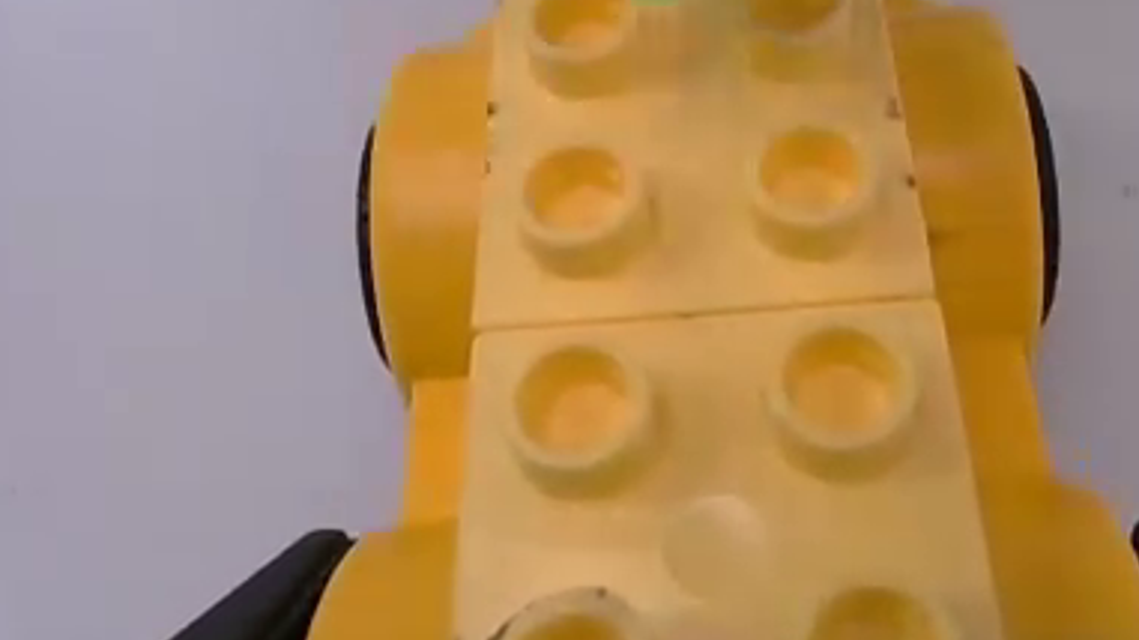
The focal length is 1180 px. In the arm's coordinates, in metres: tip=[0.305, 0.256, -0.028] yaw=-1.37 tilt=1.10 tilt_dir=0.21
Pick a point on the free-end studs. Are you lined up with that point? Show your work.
Free-end studs: at (584, 198)
Going straight down, the gripper lands at: (738, 593)
Offset right in the picture ≈ -0.010 m
Offset up in the picture ≈ 0.019 m
Picture right, in the arm's axes = (cos(yaw), sin(yaw)) = (cos(-1.37), sin(-1.37)) = (0.199, -0.980)
Picture up, in the arm's axes = (-sin(yaw), cos(yaw)) = (0.980, 0.199)
Move = offset right · picture right + offset up · picture up = -0.010 · (0.199, -0.980) + 0.019 · (0.980, 0.199) = (0.017, 0.014) m
Goal = tip + move = (0.305, 0.256) + (0.017, 0.014) = (0.322, 0.270) m
Length of the move = √(0.017² + 0.014²) = 0.022 m
Lined up (within 0.02 m)? 0.022 ≥ 0.02, so no
